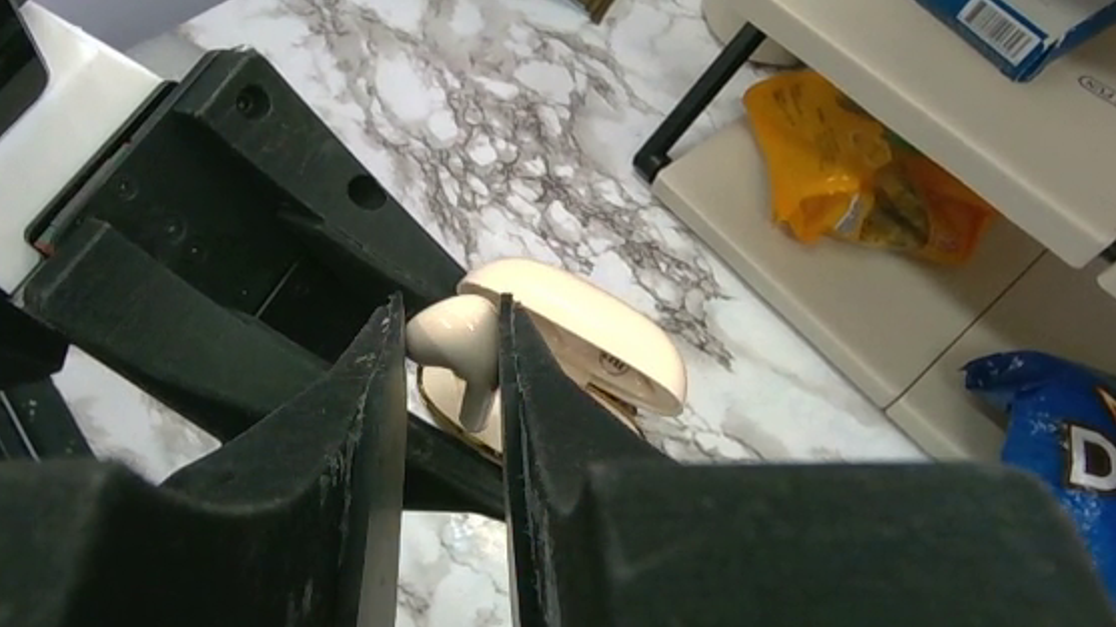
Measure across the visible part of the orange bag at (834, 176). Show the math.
Real span ~ 18.0 cm
Edge pixels: (748, 110), (949, 263)
Span in pixels = sqrt((949 - 748)**2 + (263 - 110)**2) = 253 px
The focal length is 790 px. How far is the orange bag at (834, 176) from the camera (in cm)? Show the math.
Depth = focal length * real span / span in pixels = 790 * 18.0 / 253 = 56.2 cm
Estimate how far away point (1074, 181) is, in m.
0.365
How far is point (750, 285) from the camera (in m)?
0.585
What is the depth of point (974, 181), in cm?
38.0
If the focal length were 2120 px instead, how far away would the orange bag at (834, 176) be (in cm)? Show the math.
Depth = focal length * real span / span in pixels = 2120 * 18.0 / 253 = 150.8 cm
